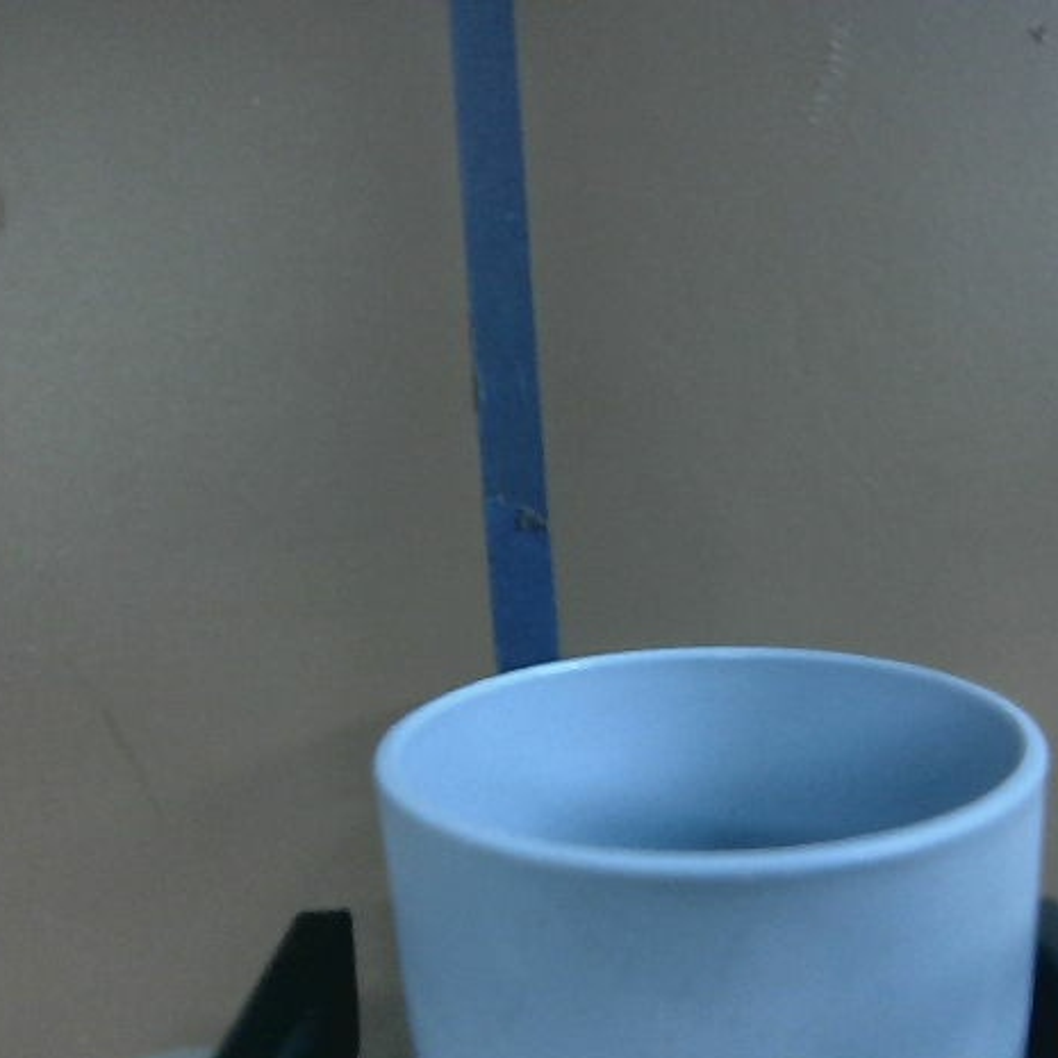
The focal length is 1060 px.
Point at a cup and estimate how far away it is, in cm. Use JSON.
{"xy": [695, 870], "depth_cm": 10.7}
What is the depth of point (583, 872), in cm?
10.8
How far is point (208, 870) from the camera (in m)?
0.161
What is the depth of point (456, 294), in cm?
16.4
